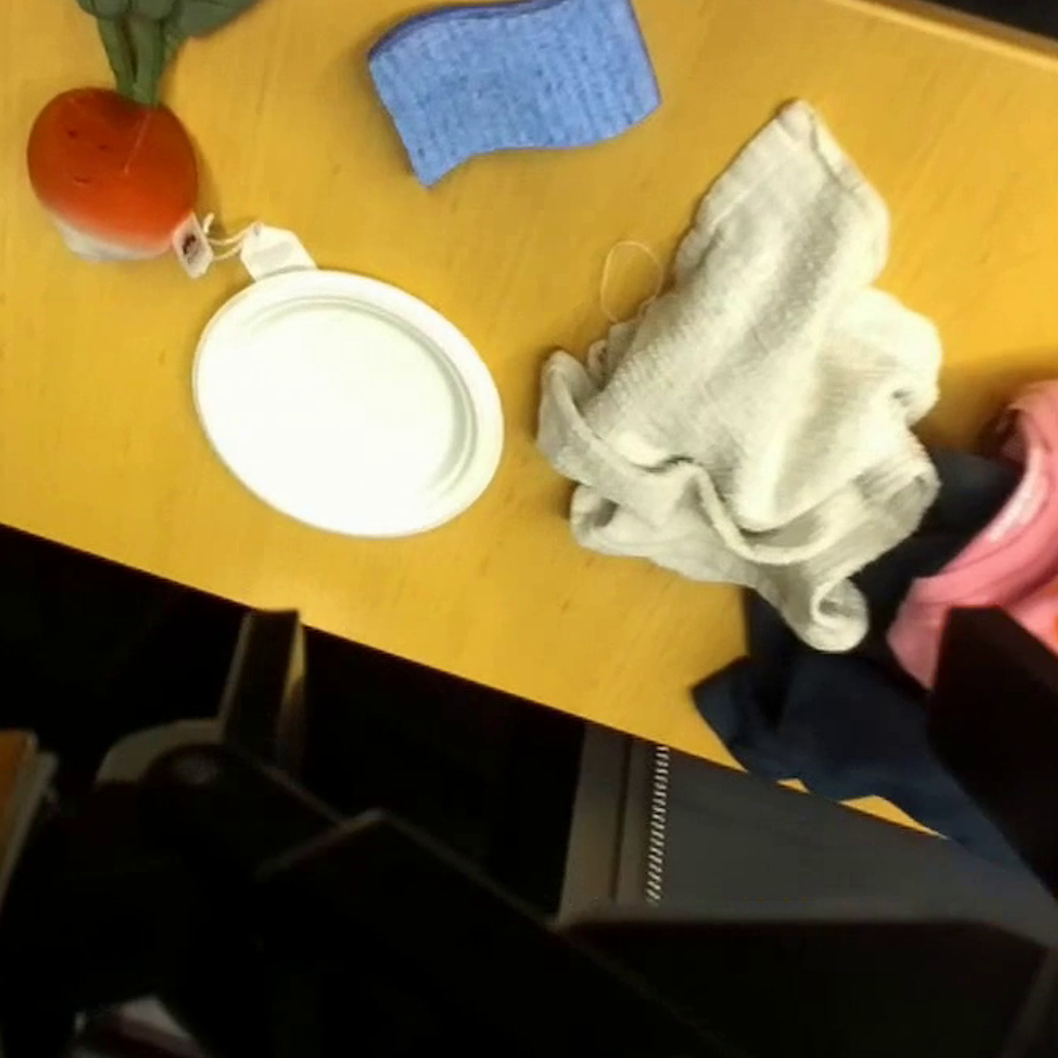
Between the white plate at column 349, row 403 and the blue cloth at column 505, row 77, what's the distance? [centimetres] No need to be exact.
21 centimetres
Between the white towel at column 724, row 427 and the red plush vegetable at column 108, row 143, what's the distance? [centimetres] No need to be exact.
30 centimetres
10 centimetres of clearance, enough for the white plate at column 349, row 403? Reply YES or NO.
NO
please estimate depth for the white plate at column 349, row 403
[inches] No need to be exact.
25 inches
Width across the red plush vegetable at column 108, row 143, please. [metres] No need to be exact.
0.08 metres
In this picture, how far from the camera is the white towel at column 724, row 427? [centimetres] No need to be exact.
51 centimetres
